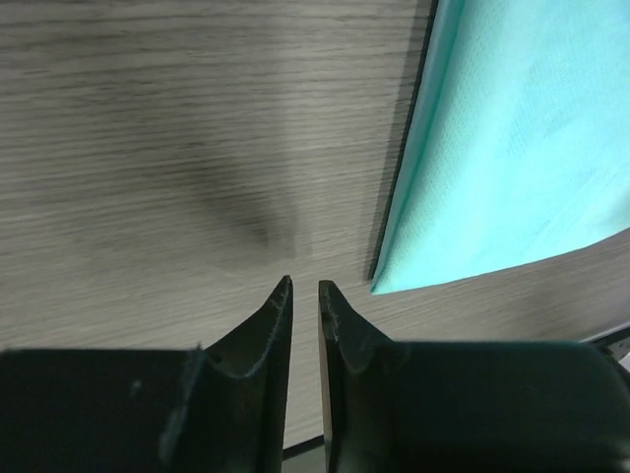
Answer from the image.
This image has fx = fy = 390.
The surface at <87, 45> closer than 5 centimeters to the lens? No
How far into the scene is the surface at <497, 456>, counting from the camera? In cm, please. About 2.9 centimeters
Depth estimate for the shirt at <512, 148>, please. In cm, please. About 15.5 centimeters
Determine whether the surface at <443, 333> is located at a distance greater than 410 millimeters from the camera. No
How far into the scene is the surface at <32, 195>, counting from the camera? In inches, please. About 4.2 inches
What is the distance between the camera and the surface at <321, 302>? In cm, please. About 11.7 centimeters
